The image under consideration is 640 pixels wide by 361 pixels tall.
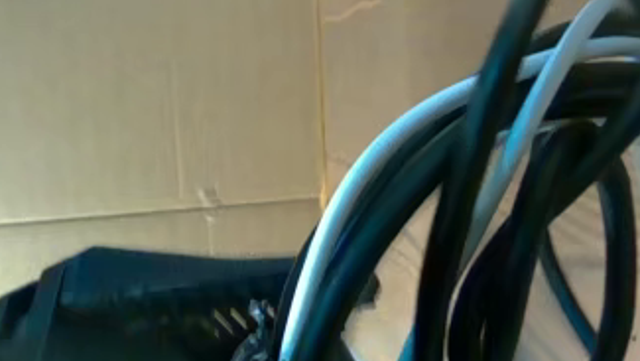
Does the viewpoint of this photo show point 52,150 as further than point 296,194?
No

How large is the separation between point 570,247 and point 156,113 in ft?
2.181

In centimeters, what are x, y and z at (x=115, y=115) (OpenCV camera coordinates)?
(-29.2, -9.3, 88.9)

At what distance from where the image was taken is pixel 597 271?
0.348 m

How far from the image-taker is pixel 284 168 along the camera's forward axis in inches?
37.72

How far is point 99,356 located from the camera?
158mm

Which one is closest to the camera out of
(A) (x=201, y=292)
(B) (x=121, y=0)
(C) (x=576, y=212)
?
(A) (x=201, y=292)

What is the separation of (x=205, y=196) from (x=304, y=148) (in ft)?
0.533

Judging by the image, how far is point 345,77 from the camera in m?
0.809

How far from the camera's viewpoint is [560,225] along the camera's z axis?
378mm

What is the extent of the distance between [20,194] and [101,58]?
224 millimetres

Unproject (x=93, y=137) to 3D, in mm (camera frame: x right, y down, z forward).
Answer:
(-323, -62, 887)

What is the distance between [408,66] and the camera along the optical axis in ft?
1.951

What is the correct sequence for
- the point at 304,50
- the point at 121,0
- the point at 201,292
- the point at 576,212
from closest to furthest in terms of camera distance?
1. the point at 201,292
2. the point at 576,212
3. the point at 121,0
4. the point at 304,50

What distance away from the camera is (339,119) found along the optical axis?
860 mm

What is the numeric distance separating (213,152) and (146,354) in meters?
0.781

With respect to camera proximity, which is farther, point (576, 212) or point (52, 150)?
point (52, 150)

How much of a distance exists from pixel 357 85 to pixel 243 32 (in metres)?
0.239

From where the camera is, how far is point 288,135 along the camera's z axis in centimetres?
95.1

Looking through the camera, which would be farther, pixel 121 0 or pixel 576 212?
pixel 121 0

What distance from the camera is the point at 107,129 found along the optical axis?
890 millimetres

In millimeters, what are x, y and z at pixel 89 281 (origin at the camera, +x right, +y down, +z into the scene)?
(-60, 26, 162)

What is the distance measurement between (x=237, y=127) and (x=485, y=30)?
1.779 feet
